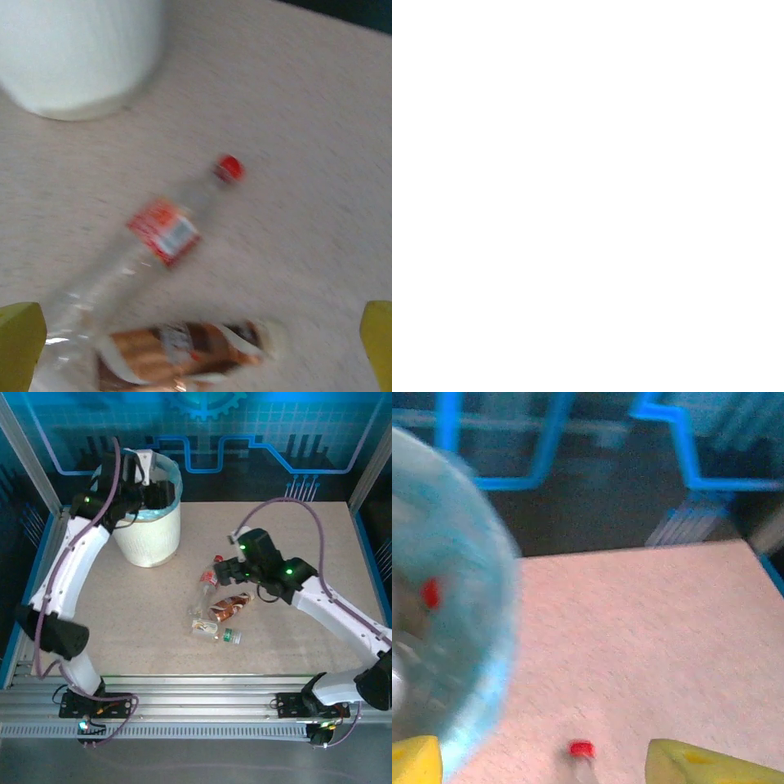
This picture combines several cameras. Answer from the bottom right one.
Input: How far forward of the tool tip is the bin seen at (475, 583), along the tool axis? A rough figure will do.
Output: 120 millimeters
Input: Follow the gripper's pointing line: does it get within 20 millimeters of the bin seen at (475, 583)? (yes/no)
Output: no
